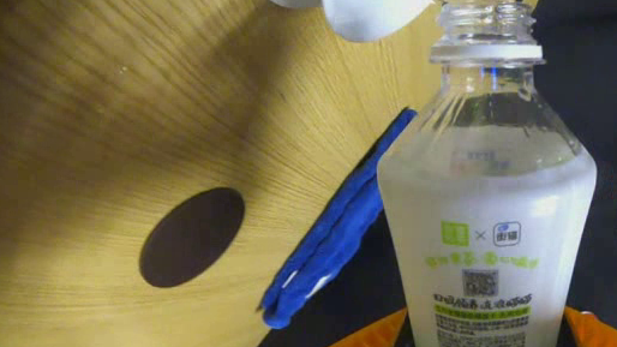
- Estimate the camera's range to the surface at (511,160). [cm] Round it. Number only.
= 8
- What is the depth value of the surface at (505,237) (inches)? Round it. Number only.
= 3
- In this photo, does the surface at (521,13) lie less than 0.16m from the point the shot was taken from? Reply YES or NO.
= YES
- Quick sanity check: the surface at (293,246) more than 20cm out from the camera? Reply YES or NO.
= YES
